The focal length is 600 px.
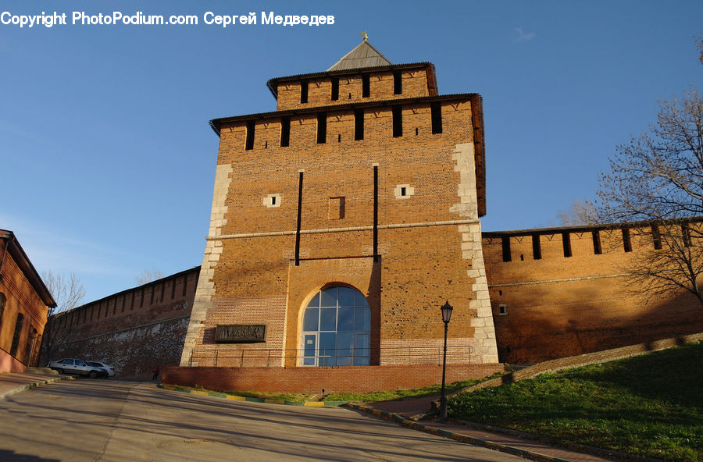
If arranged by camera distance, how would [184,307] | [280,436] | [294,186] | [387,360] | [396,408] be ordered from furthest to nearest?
[184,307] → [294,186] → [387,360] → [396,408] → [280,436]

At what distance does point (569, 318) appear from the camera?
21.0m

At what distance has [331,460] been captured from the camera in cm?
744

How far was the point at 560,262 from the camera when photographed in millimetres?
21750

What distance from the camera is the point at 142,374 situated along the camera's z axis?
27.6m

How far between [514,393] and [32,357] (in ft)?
79.6

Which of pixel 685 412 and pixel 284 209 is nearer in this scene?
pixel 685 412

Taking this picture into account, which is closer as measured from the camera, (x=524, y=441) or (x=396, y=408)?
(x=524, y=441)

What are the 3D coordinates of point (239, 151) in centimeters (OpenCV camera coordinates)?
(-378, -267, 2014)

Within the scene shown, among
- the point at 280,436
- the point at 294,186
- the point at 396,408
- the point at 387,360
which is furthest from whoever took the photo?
the point at 294,186

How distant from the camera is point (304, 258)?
59.2ft

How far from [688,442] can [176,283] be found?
72.9 ft

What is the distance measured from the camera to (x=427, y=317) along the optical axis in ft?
53.7

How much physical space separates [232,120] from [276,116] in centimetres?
155

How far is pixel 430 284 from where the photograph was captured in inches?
659

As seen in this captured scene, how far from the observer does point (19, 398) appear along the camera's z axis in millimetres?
12320

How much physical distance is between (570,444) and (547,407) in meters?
2.19

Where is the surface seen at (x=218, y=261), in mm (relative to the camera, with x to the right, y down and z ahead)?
(-4134, 934, 18562)

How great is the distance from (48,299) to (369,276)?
718 inches

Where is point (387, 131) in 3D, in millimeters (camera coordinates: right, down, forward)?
(1147, -3214, 19297)

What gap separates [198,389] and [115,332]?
16.7m

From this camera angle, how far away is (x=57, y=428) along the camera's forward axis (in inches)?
330

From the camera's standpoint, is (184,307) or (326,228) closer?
(326,228)
